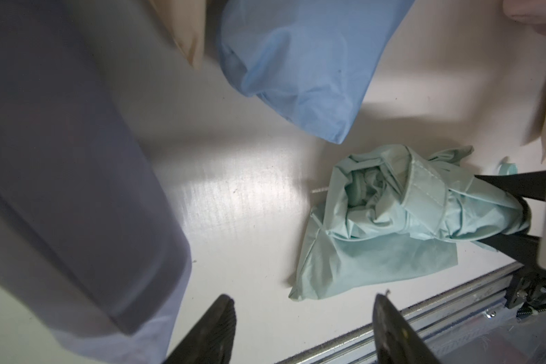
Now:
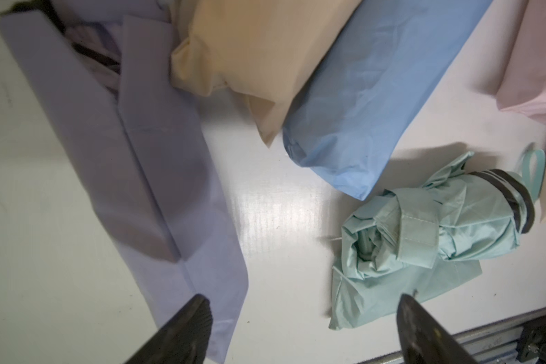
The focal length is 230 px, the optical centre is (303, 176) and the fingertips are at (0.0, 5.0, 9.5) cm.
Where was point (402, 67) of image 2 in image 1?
out of view
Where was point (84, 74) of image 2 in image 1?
out of view
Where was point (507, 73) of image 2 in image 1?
out of view
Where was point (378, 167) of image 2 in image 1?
[357, 93]
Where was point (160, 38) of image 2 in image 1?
out of view
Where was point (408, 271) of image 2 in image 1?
[393, 245]
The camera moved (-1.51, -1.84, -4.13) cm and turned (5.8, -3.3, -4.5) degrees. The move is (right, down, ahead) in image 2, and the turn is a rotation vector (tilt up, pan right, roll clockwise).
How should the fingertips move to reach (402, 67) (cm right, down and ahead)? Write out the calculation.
In image 1: out of view, so can't triangulate
Estimated depth ≈ 12.8 cm
Right of the camera ≈ 5.5 cm
Down from the camera ≈ -5.7 cm
From the fingertips = (right, down, depth) - fingertips = (5.5, -5.7, 12.8) - (0.0, 5.0, 9.5) = (5.5, -10.7, 3.3) cm
If I closed now, would that point be between the fingertips? no
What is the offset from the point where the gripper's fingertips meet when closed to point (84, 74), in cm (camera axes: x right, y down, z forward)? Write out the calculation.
In image 1: out of view, so can't triangulate
Estimated depth ≈ 8.2 cm
Right of the camera ≈ -7.8 cm
Down from the camera ≈ -3.4 cm
From the fingertips = (right, down, depth) - fingertips = (-7.8, -3.4, 8.2) - (0.0, 5.0, 9.5) = (-7.8, -8.4, -1.3) cm
If I closed now, would that point be between the fingertips? no
